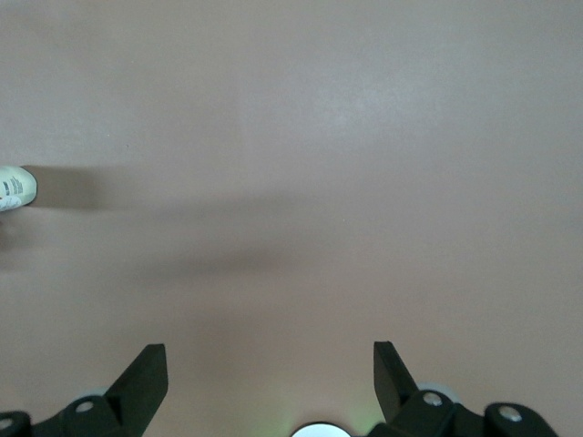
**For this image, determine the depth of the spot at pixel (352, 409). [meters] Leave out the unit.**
0.712

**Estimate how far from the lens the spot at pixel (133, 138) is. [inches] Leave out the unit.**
23.7

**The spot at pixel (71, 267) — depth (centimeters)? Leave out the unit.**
66.1

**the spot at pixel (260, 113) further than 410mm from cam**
yes

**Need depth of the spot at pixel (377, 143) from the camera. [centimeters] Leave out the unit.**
59.0

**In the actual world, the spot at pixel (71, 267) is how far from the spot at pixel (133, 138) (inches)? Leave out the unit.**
10.9

